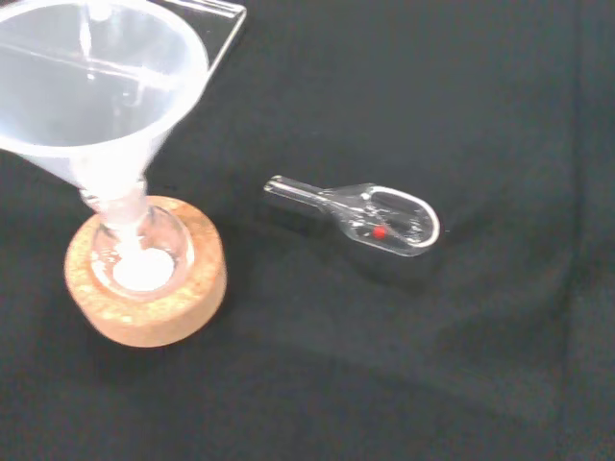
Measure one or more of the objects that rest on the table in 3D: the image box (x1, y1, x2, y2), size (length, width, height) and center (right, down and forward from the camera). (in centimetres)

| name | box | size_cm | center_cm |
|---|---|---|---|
| clear glass scoop | [264, 176, 440, 256] | [10.6, 3.0, 2.6] | [2.6, -1.2, 35.3] |

